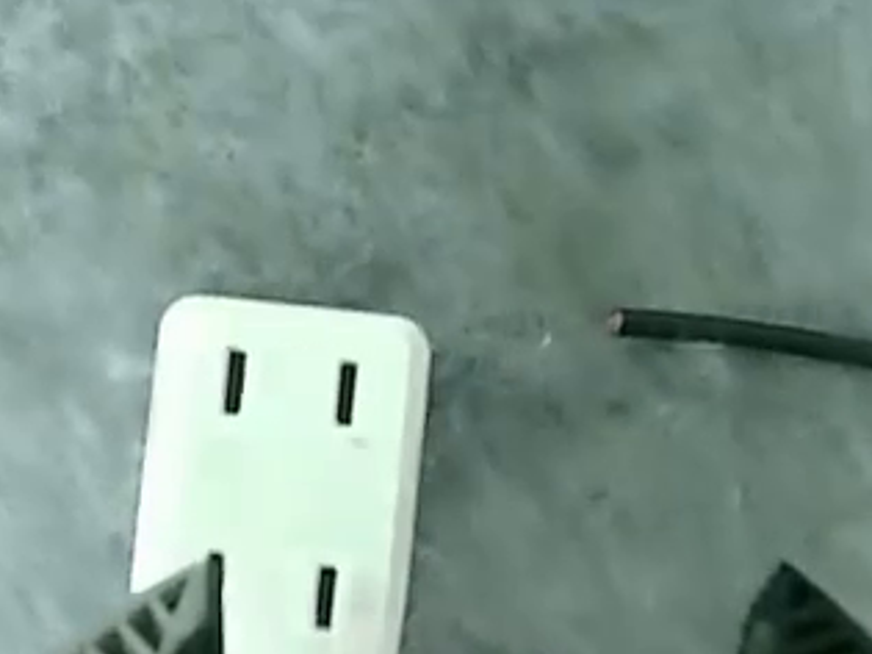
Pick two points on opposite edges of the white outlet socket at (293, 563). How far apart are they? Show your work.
Real span ≈ 3.0 cm
Edges: (135, 547), (407, 576)
Span in the image = √((407 − 135)² + (576 − 547)²) = 274 px
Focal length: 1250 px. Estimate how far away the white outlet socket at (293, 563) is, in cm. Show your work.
Depth = focal length × real span ÷ span in the image = 1250 × 3.0 ÷ 274 = 13.7 cm
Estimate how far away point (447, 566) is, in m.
0.155
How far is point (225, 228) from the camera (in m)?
0.154
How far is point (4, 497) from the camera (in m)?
0.155
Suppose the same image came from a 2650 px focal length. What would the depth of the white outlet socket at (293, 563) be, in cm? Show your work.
Depth = focal length × real span ÷ span in the image = 2650 × 3.0 ÷ 274 = 29.0 cm
